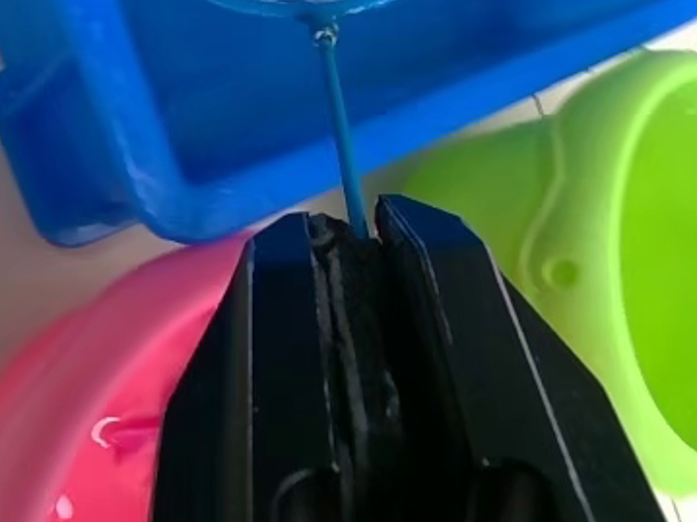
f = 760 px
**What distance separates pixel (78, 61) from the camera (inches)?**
It's roughly 5.8in from the lens.

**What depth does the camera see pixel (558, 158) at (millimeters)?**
About 223mm from the camera.

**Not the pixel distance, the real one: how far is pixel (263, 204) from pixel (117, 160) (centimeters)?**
3.1cm

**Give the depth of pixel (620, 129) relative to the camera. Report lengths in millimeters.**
I'd estimate 218mm.

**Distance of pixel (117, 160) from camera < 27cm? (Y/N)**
Y

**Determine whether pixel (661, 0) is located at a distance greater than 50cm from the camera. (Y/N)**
N

